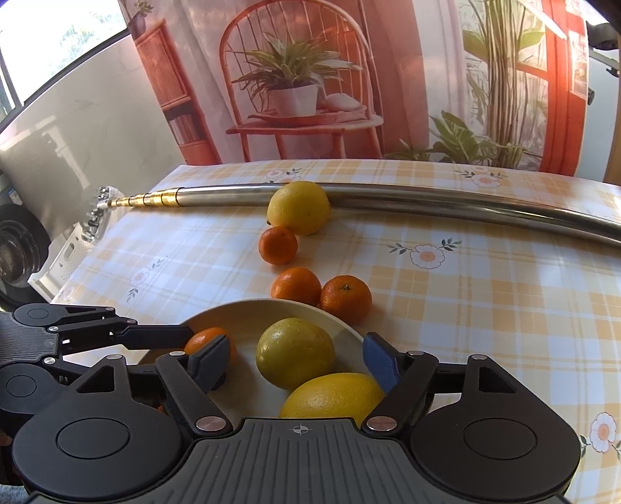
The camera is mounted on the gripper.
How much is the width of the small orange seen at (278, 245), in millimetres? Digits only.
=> 36
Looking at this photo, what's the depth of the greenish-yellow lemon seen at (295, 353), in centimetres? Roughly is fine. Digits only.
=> 15
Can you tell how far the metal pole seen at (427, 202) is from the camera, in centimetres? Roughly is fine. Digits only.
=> 26
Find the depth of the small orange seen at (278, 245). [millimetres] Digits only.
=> 257
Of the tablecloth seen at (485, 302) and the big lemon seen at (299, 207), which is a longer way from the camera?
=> big lemon
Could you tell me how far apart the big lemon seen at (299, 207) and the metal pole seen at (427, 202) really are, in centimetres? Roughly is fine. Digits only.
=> 12
